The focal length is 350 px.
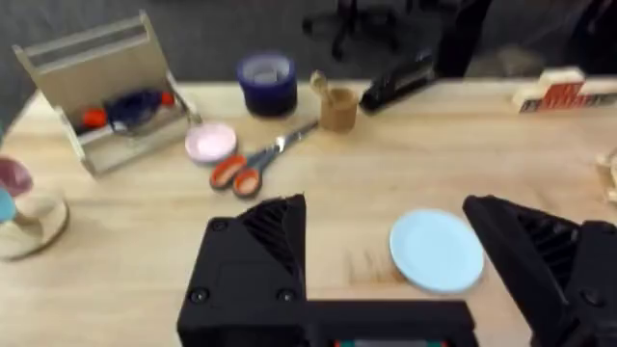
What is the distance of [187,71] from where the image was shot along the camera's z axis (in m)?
2.291

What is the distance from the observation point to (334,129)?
58.4cm

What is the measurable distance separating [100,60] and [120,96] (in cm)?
6.9

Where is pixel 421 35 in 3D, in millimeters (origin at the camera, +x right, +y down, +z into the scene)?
(812, -993, 2458)

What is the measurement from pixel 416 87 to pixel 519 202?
278 millimetres

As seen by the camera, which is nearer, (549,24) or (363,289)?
(363,289)

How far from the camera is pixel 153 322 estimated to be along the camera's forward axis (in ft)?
1.305

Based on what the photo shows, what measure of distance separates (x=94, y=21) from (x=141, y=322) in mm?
2926

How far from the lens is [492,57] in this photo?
84.80 inches

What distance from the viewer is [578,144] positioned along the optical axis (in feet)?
1.862

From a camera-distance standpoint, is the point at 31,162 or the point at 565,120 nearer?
the point at 31,162

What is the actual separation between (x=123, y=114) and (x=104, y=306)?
29.7cm

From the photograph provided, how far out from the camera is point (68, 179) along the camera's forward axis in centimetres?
53.0

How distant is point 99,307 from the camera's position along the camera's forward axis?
1.339ft

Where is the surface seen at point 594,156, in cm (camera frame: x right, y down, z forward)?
(45.3, -3.2, 55.0)

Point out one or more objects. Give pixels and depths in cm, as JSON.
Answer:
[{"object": "pale sky-blue plate", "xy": [438, 252], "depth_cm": 44.6}]

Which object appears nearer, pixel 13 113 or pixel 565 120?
pixel 565 120

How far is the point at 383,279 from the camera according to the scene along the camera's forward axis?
0.427 meters
